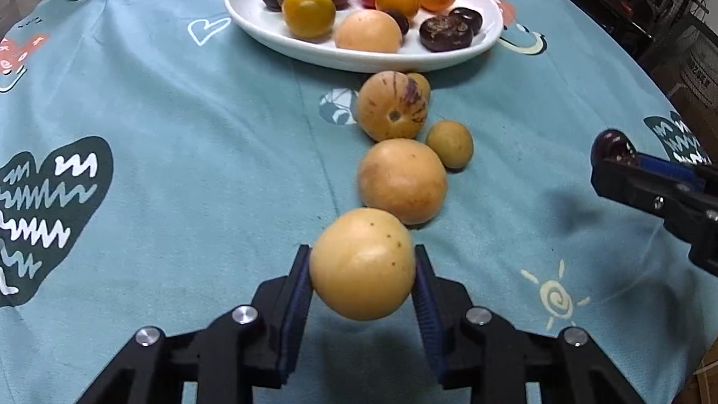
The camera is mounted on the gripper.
[request] With only the camera's flash lighting them and equally reflective surfaces, which should I tell someone will look dimmer, the pale yellow round fruit at x=362, y=264 or the small tan longan-like fruit at x=449, y=143?
[reply] The small tan longan-like fruit
[request] If someone wrongly assumed the pale yellow round fruit at x=362, y=264 and the purple-streaked pepino melon at x=393, y=105 were equally far from the camera, would they overestimate or underestimate how big the pale yellow round fruit at x=362, y=264 is compared with the purple-streaked pepino melon at x=393, y=105?
[reply] Overestimate
